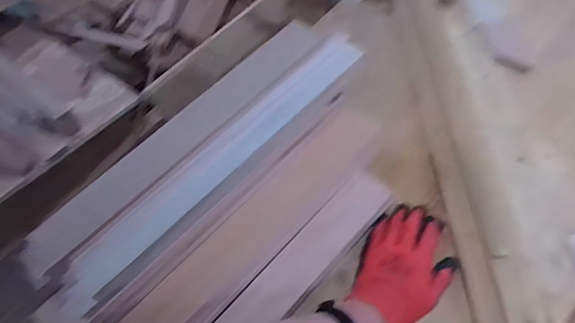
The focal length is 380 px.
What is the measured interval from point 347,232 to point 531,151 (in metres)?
0.313

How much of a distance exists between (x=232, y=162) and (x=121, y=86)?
0.688m

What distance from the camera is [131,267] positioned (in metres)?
0.419

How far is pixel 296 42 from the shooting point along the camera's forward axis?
1.685 ft

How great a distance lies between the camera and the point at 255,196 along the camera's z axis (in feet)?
1.673

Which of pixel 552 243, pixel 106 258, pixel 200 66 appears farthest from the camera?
pixel 200 66

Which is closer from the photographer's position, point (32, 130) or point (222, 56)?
point (32, 130)

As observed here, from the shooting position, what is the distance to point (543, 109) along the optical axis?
603 millimetres

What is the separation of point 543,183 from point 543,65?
0.767 ft

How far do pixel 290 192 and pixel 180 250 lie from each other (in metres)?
0.164

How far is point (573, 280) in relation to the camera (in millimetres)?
464

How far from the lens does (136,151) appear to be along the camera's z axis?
0.483m

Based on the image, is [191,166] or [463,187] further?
[463,187]

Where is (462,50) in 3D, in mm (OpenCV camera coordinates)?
(304, -194, 659)

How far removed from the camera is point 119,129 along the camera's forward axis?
0.959 m

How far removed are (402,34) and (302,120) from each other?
0.385 m

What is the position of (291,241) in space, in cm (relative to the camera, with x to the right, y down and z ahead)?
(0.6, 11.3, 53.1)

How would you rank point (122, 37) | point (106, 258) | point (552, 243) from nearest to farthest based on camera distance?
point (106, 258), point (552, 243), point (122, 37)

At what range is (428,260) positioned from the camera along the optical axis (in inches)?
19.45

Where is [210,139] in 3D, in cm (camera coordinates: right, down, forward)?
(-9.6, -2.8, 47.1)

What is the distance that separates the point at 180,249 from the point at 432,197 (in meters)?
0.370

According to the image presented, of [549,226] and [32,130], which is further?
[32,130]

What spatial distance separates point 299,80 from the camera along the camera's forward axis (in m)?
0.495
